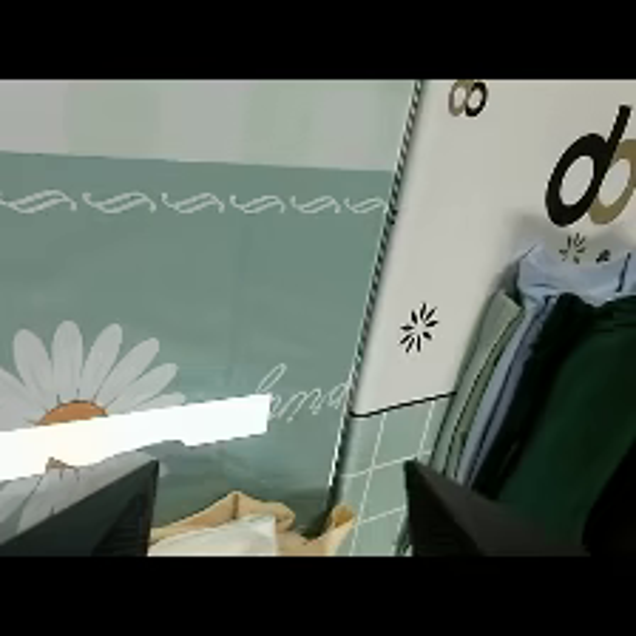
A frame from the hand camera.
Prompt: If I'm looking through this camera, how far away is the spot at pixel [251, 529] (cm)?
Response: The spot at pixel [251, 529] sits about 41.4 centimetres away.

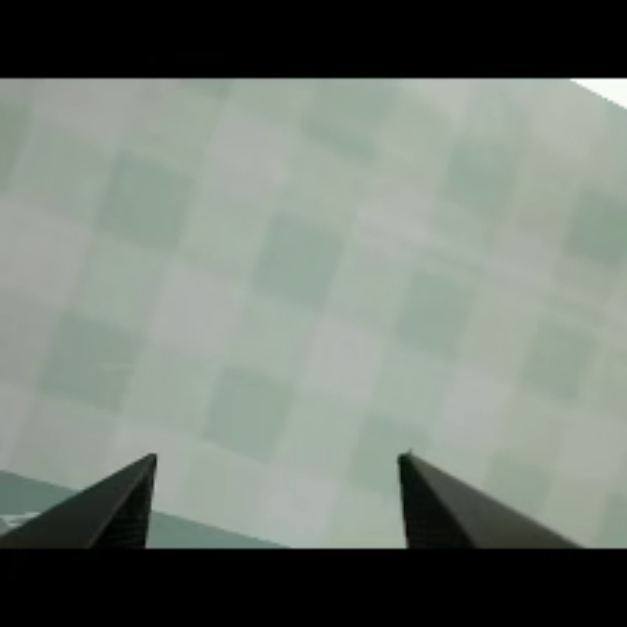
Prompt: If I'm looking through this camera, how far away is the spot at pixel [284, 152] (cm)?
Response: The spot at pixel [284, 152] sits about 31.6 centimetres away.

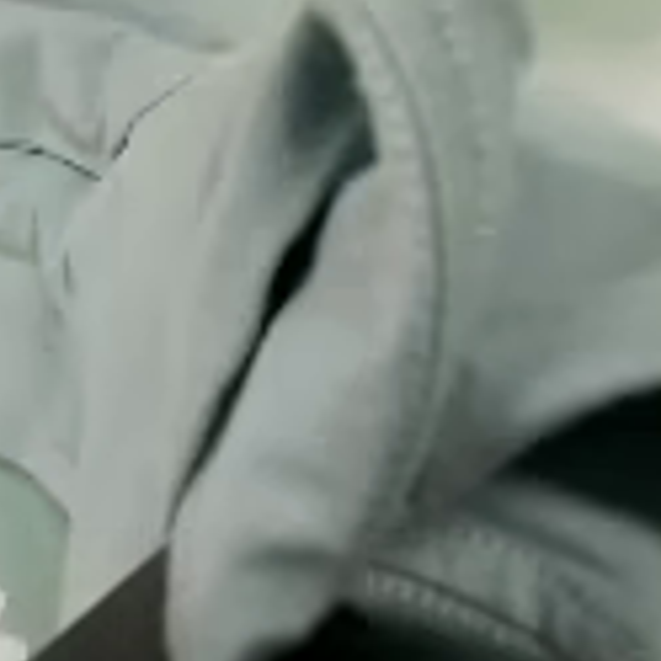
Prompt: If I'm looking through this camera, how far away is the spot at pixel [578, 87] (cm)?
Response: The spot at pixel [578, 87] sits about 30.8 centimetres away.

